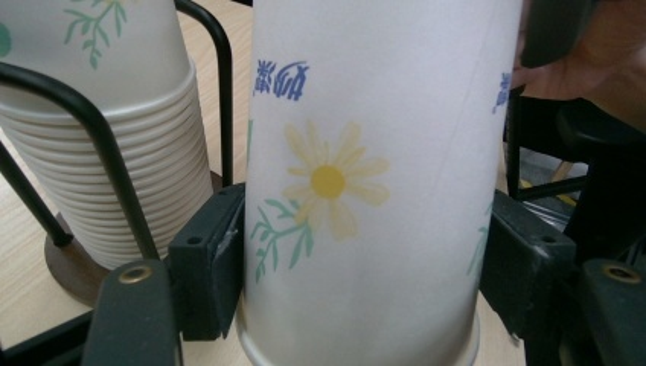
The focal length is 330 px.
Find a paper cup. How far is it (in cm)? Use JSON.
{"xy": [380, 87], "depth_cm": 5.3}
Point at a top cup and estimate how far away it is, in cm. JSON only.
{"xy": [104, 44], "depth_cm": 10.0}
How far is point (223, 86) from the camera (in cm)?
15.7
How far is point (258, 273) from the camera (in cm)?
7.1
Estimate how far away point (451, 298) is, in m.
0.066
